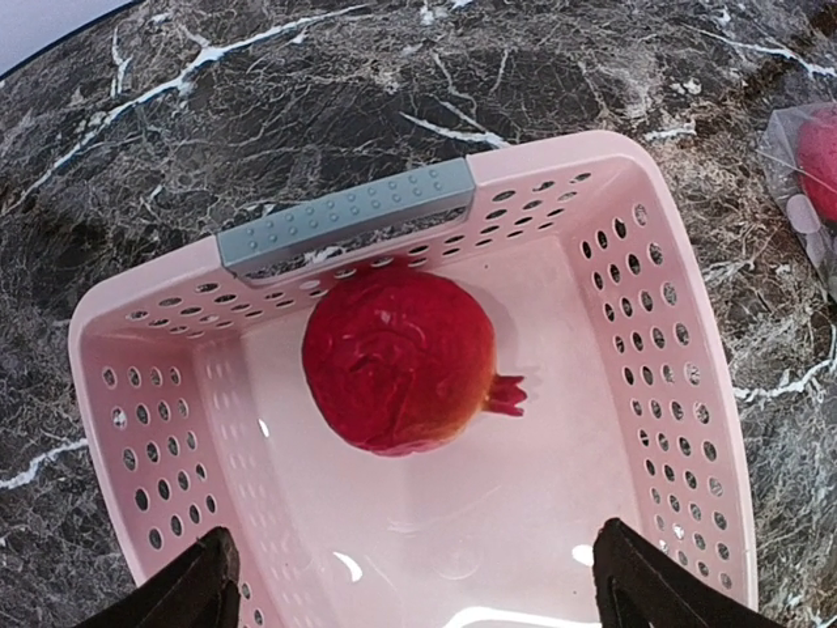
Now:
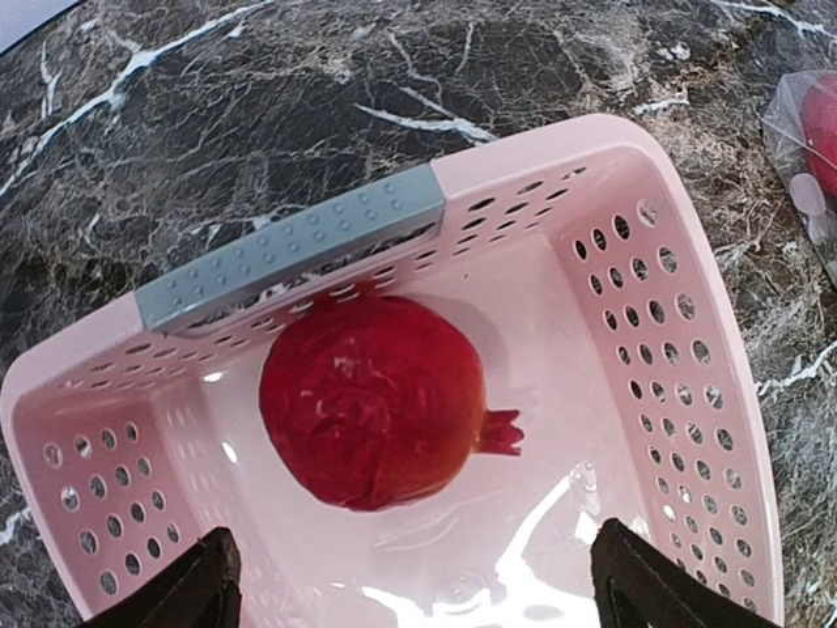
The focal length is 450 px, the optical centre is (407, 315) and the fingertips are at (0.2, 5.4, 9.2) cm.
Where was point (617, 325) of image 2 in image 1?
[615, 316]
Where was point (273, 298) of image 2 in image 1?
[325, 261]
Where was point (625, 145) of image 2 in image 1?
[622, 156]
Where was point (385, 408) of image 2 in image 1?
[413, 351]
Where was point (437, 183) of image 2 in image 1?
[470, 172]
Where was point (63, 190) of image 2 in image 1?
[128, 161]
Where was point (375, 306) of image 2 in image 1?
[411, 274]
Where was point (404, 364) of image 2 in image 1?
[432, 318]
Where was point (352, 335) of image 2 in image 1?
[391, 291]
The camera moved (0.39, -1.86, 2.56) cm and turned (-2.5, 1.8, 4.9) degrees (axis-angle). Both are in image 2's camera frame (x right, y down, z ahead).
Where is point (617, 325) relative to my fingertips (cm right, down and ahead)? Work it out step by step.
Match in image 1: (615, 316)
Lens distortion: significant, but it mostly cancels in the depth
Corrected for the turn = (615, 316) rotated by (2.5, -1.8, -4.9) degrees = (597, 280)
Parallax in y = 280 − 325 = -45 px
Pixels from centre = 280 − 315 = -35 px
Depth = (focal length × move down − pixels from centre × move ahead) ÷ parallax = (450 × (-1.86) − (-35) × 2.56) ÷ (-45) = (-837 − (-89.6)) ÷ (-45) = -747.4 ÷ (-45) = 16.6 cm
Right of the camera ≈ 8.4 cm
Down from the camera ≈ 0.4 cm
Offset = (right, down, depth) − fingertips = (8.4, 0.4, 16.6) − (0.2, 5.4, 9.2) = (8.2, -5.0, 7.4) cm
Between the fingers? no
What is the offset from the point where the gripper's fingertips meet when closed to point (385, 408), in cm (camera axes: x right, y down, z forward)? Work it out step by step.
Match in image 1: (413, 351)
Lens distortion: small
Corrected for the turn = (413, 351) rotated by (2.5, -1.8, -4.9) degrees = (401, 331)
Parallax in y = 331 − 408 = -77 px
Pixels from centre = 331 − 315 = 16 px
Depth = (focal length × move down − pixels from centre × move ahead) ÷ parallax = (450 × (-1.86) − 16 × 2.56) ÷ (-77) = (-837 − 40.96) ÷ (-77) = -877.96 ÷ (-77) = 11.4 cm
Right of the camera = (x − centre x) × depth ÷ focal length = (385 − 407) × 11.4 ÷ 450 = -0.6 cm
Down from the camera = (y − centre y) × depth ÷ focal length = (408 − 315) × 11.4 ÷ 450 = 2.4 cm
Offset = (right, down, depth) − fingertips = (-0.6, 2.4, 11.4) − (0.2, 5.4, 9.2) = (-0.8, -3.0, 2.2) cm
Between the fingers? no
